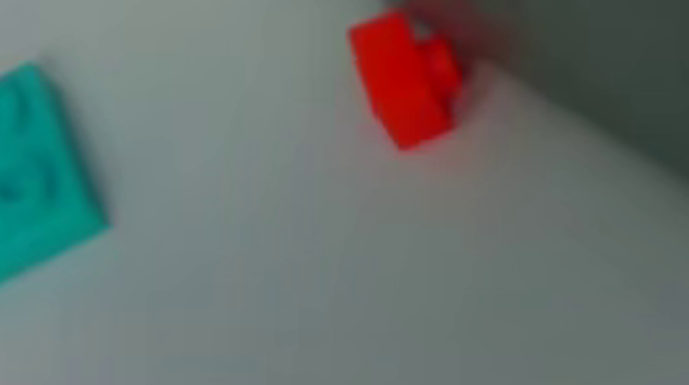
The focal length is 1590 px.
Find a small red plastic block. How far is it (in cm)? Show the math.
Position in the image: (410, 75)
Edge pixels: (387, 16), (435, 136)
Size in pixels = √((435 - 387)² + (136 - 16)²) = 129 px
True size ≈ 2.0 cm
Depth = focal length × true size / size in pixels = 1590 × 2.0 / 129 = 24.7 cm
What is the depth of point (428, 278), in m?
0.24
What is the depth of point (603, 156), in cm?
24.3
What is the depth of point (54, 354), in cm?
25.4
